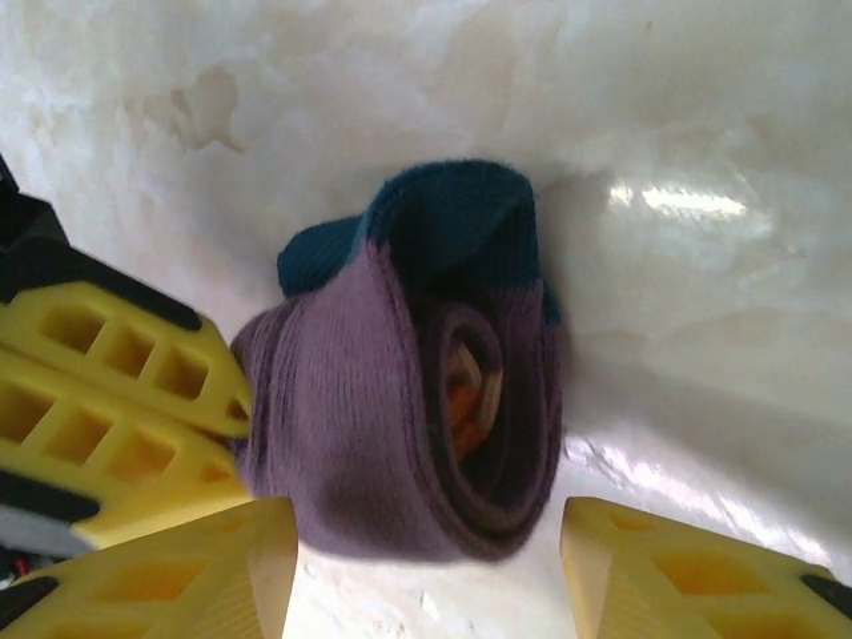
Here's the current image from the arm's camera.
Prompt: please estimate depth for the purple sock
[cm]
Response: 8.5

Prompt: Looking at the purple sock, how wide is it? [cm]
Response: 7.4

